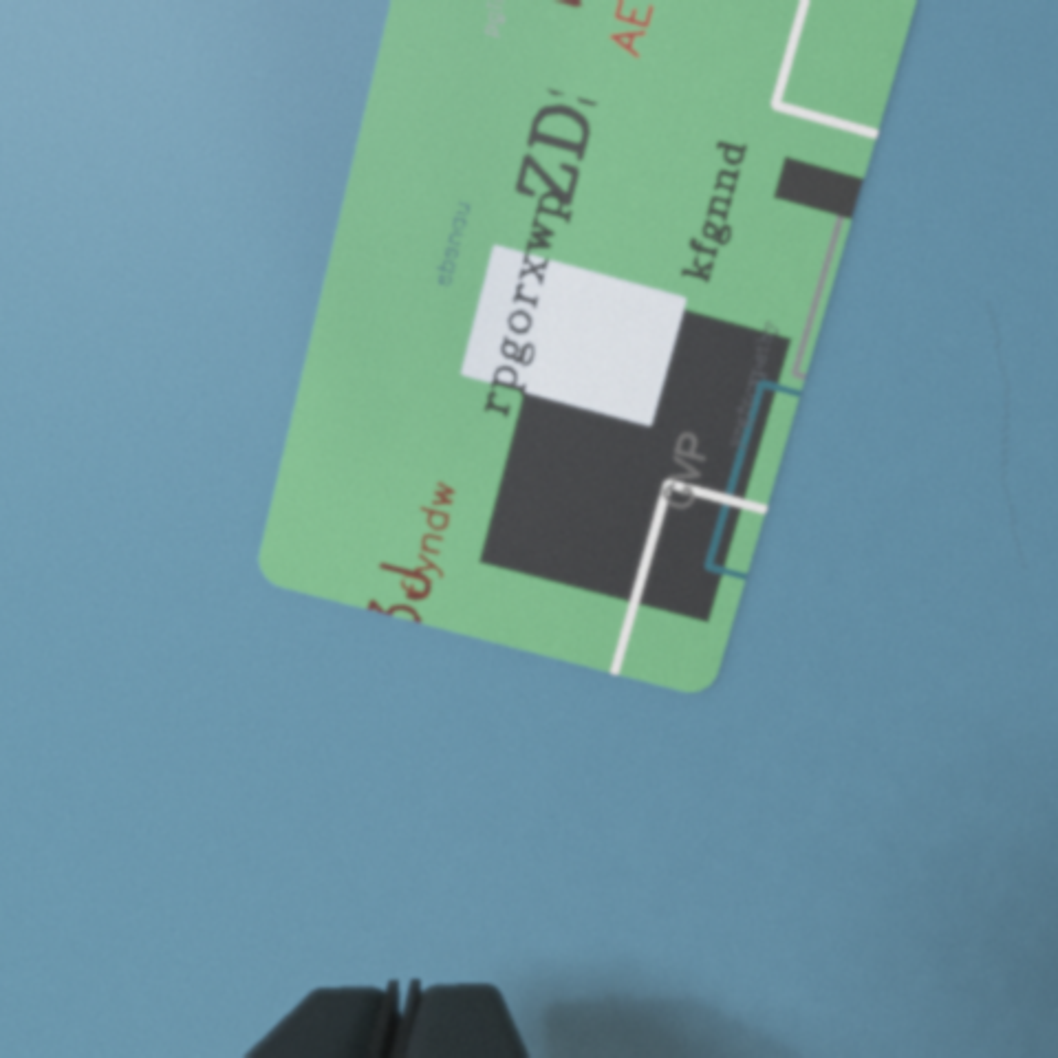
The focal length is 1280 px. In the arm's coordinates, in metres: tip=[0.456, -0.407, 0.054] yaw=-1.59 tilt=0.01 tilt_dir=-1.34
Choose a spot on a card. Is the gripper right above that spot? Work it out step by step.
Card: at (576, 316)
Going straight down, the gripper lands at: (440, 862)
Gap right in the image ≈ 0.018 m
Gap up in the image ≈ 0.063 m
Image right, in the arm's axes = (cos(yaw), sin(yaw)) = (cos(-1.59), sin(-1.59)) = (-0.019, -1.000)
Image up, in the arm's axes = (-sin(yaw), cos(yaw)) = (1.000, -0.019)
Move = gap right * image right + gap up * image up = 0.018 * (-0.019, -1.000) + 0.063 * (1.000, -0.019) = (0.063, -0.019) m
New position = tip + move = (0.456, -0.407) + (0.063, -0.019) = (0.519, -0.426) m
Length of the move = sqrt(0.063^2 + (-0.019)^2) = 0.066 m
Lined up (within 0.02 m)? 0.066 >= 0.02, so no
